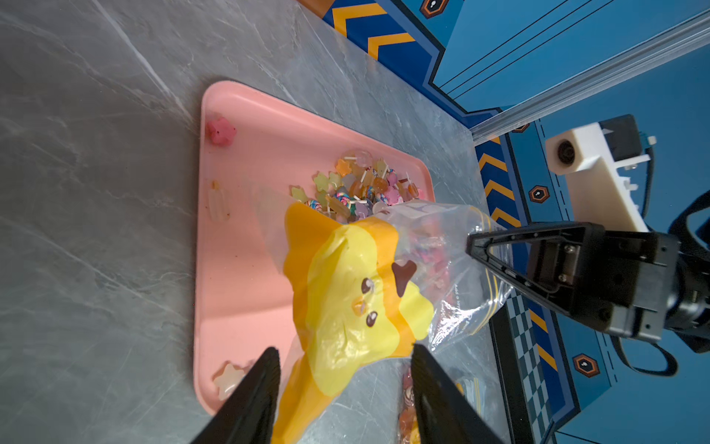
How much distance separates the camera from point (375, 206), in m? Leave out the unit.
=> 0.312
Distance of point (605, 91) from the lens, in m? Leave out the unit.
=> 0.581
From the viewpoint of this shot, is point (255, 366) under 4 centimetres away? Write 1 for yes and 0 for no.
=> 0
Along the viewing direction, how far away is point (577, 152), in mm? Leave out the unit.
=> 190
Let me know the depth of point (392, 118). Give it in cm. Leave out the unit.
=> 44.8
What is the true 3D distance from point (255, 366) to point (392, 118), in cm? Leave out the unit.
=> 43.8
